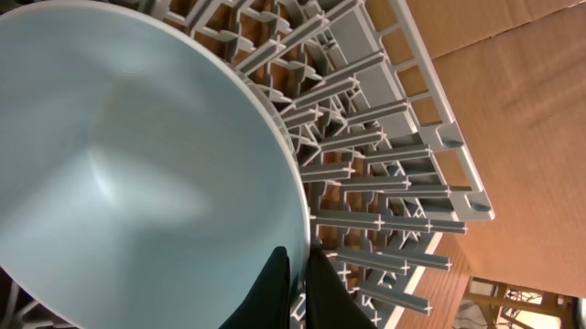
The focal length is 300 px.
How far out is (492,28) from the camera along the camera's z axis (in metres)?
0.284

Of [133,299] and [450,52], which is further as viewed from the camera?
[450,52]

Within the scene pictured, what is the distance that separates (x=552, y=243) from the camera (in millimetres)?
391

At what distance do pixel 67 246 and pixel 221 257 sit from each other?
6.5 cm

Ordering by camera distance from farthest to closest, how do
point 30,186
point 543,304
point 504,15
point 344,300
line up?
1. point 543,304
2. point 504,15
3. point 30,186
4. point 344,300

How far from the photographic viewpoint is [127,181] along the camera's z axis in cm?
13.9

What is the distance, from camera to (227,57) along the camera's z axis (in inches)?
10.60

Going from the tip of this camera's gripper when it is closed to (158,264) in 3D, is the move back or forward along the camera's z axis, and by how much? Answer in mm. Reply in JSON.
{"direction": "forward", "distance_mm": 47}

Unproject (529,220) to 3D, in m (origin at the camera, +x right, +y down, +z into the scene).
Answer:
(0.317, 0.076, 0.389)

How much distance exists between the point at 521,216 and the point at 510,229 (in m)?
0.035

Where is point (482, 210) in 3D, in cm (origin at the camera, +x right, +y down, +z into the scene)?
(23.4, 5.8, 35.9)

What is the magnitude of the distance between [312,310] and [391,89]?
12.40 inches

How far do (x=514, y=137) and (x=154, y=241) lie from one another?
37.8 cm

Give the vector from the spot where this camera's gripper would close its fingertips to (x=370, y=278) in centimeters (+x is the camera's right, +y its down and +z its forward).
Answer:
(9.4, 10.0, 25.2)

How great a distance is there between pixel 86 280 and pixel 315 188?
0.220m

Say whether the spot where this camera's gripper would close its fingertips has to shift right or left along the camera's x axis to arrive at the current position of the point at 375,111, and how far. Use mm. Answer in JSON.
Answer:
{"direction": "right", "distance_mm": 92}

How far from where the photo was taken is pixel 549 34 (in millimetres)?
261

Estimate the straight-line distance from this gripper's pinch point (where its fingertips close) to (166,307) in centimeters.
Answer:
7.5

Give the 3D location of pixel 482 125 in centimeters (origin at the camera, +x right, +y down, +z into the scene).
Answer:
(22.6, -4.4, 34.8)

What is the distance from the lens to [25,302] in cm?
17.1

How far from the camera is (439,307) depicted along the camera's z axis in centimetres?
45.0

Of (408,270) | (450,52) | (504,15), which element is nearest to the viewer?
(504,15)

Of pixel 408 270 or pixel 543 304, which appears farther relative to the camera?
pixel 543 304

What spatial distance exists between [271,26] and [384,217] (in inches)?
8.83

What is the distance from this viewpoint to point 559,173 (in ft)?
1.074

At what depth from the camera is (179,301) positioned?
0.445 feet

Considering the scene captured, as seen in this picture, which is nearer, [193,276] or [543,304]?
[193,276]
